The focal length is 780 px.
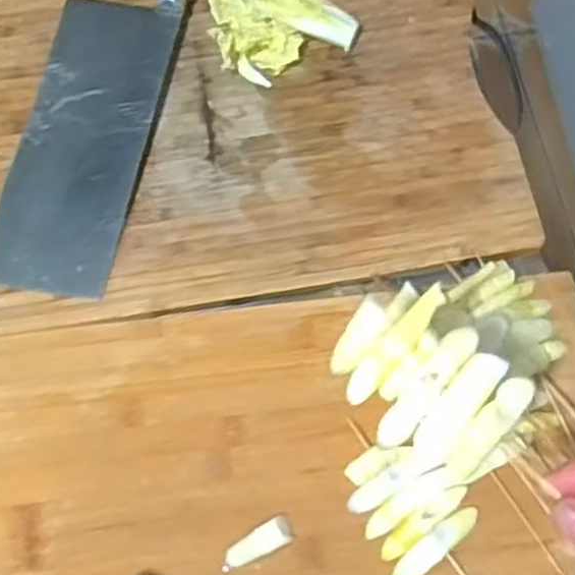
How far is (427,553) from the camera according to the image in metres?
0.448

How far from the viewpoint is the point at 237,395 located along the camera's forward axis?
1.628ft

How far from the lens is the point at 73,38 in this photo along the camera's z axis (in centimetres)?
59.0

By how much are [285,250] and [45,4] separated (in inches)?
11.26

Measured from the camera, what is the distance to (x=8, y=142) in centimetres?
57.4

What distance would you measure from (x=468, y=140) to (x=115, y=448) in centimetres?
32.0

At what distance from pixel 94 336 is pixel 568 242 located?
3.795ft

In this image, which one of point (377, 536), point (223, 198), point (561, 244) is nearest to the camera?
point (377, 536)

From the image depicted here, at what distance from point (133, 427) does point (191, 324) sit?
75 millimetres

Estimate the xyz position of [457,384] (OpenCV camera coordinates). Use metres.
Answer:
(0.076, 0.043, 0.346)

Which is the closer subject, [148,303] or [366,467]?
[366,467]

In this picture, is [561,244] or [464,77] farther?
[561,244]

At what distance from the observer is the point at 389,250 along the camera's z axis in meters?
0.526

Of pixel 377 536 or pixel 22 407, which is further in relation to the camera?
pixel 22 407

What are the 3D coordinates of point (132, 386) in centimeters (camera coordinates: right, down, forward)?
(-9.9, 6.3, 50.5)

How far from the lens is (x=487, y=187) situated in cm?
53.6

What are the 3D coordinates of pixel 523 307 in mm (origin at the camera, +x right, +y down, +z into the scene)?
(152, 13, 498)

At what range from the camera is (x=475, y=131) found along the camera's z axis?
56.2cm

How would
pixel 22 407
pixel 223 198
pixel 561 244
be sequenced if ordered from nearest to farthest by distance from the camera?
pixel 22 407 → pixel 223 198 → pixel 561 244

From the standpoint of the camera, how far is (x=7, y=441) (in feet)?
1.621

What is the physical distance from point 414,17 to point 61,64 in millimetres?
268

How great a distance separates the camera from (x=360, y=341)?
1.162ft

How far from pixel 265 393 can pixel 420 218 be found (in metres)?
0.167
